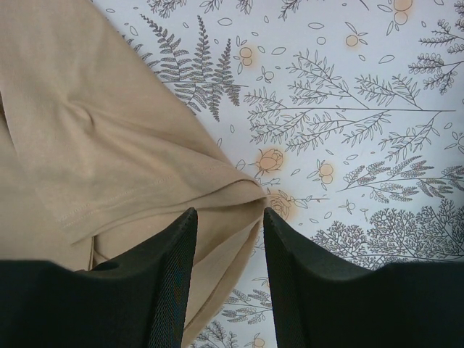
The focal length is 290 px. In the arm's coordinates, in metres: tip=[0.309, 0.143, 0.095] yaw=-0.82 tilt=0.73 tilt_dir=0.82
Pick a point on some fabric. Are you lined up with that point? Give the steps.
Fabric: pixel (105, 157)
Spot straight below the gripper: (235, 190)
Gap right in the image: about -0.097 m
Gap up in the image: about 0.024 m
Image right, in the arm's axes = (cos(yaw), sin(yaw)) = (cos(-0.82), sin(-0.82)) = (0.682, -0.731)
Image up, in the arm's axes = (-sin(yaw), cos(yaw)) = (0.731, 0.682)
Move = gap right * image right + gap up * image up = -0.097 * (0.682, -0.731) + 0.024 * (0.731, 0.682) = (-0.049, 0.087) m
Goal = tip + move = (0.309, 0.143) + (-0.049, 0.087) = (0.260, 0.230) m
Length of the move = sqrt((-0.049)^2 + 0.087^2) = 0.100 m
Lined up (within 0.02 m)? 0.100 >= 0.02, so no
